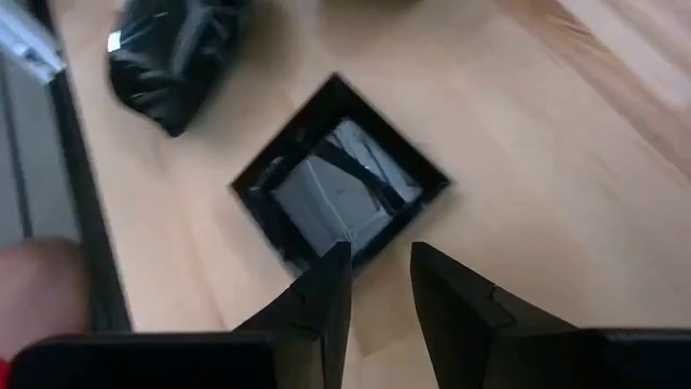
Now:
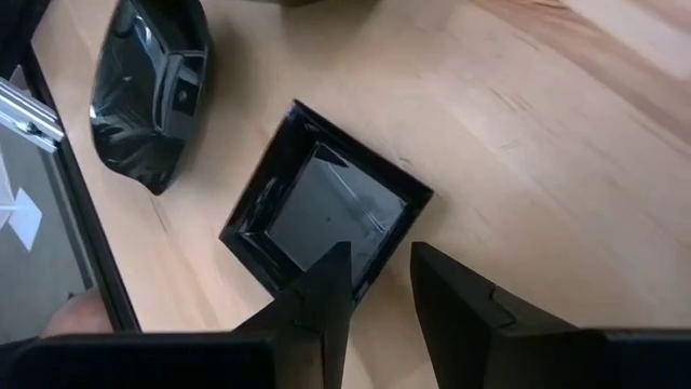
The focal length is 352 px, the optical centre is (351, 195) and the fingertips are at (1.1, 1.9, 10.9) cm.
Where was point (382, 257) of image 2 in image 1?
[386, 236]
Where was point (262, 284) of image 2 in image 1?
[262, 239]
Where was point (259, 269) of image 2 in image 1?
[264, 223]
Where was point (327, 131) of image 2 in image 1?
[358, 107]
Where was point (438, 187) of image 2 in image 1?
[454, 176]
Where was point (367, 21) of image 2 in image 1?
[406, 14]
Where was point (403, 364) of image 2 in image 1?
[393, 333]
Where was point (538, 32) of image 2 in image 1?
[562, 52]
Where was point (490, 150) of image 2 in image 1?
[504, 148]
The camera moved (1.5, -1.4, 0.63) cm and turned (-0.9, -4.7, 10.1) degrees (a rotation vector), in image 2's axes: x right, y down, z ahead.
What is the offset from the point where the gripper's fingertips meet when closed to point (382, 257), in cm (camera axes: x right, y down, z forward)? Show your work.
In image 1: (386, 236)
Lens distortion: small
Corrected for the turn = (386, 236) rotated by (0.9, 4.7, -10.1) degrees = (422, 222)
Shift in x = 422 - 382 = 40 px
Pixels from centre = 422 - 351 = 71 px
Depth = (focal length * move right - pixels from centre * move ahead) / shift = (352 * 1.5 - 71 * 0.63) / 40 = (528 - 44.73) / 40 = 483.27 / 40 = 12.1 cm
Right of the camera = (x - centre x) * depth / focal length = (382 - 351) * 12.1 / 352 = 1.1 cm
Down from the camera = (y - centre y) * depth / focal length = (257 - 195) * 12.1 / 352 = 2.1 cm
Offset = (right, down, depth) - fingertips = (1.1, 2.1, 12.1) - (1.1, 1.9, 10.9) = (0.0, 0.2, 1.2) cm
Would the fingertips close on that exact spot? maybe
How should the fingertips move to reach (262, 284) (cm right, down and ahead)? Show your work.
In image 1: (262, 239)
Lens distortion: small
Corrected for the turn = (262, 239) rotated by (0.9, 4.7, -10.1) degrees = (301, 245)
Shift in x = 301 - 262 = 39 px
Pixels from centre = 301 - 351 = -50 px
Depth = (focal length * move right - pixels from centre * move ahead) / shift = (352 * 1.5 - (-50) * 0.63) / 39 = (528 - (-31.5)) / 39 = 559.5 / 39 = 14.3 cm
Right of the camera = (x - centre x) * depth / focal length = (262 - 351) * 14.3 / 352 = -3.6 cm
Down from the camera = (y - centre y) * depth / focal length = (284 - 195) * 14.3 / 352 = 3.6 cm
Offset = (right, down, depth) - fingertips = (-3.6, 3.6, 14.3) - (1.1, 1.9, 10.9) = (-4.7, 1.7, 3.4) cm
Would the fingertips close on that exact spot? no
